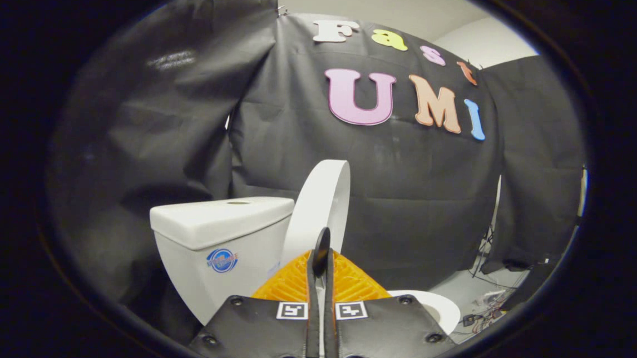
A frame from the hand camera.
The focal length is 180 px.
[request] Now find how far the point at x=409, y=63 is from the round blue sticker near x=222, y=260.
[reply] Looks like 111.1 centimetres.
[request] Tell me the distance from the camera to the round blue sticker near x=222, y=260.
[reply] That's 18.5 centimetres.
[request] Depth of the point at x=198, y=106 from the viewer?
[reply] I'd say 38.5 centimetres.
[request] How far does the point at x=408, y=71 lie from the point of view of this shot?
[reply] About 66.3 centimetres from the camera.
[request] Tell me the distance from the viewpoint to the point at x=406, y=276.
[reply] It's about 62.1 centimetres away.
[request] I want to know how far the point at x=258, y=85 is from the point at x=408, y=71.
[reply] Roughly 70.1 centimetres.
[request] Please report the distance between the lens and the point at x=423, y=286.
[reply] Approximately 62.7 centimetres.
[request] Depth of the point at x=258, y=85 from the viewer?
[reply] 63.3 centimetres.
